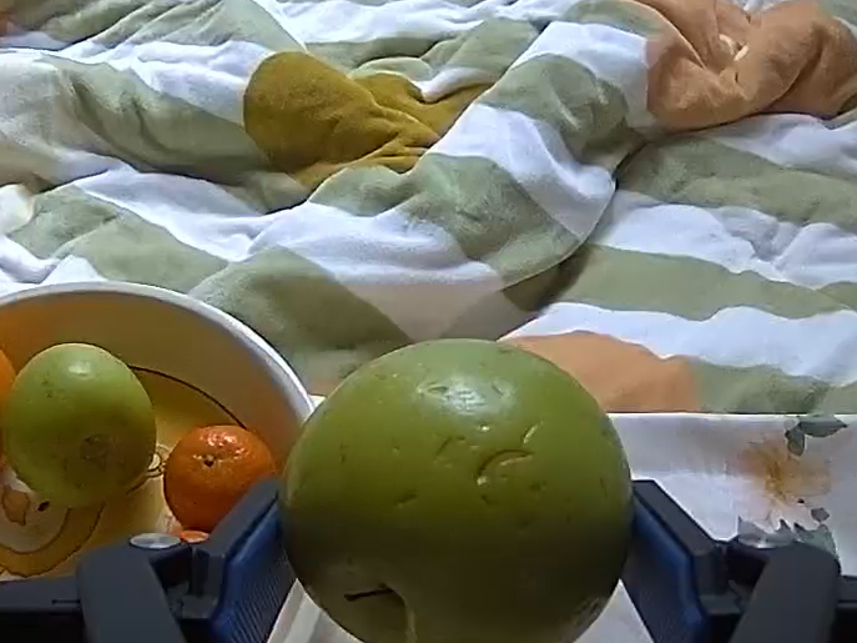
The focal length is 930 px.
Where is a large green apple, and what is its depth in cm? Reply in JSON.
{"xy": [459, 510], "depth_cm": 11.4}
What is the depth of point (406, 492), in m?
0.12
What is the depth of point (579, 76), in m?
0.68
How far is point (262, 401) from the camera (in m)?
0.30
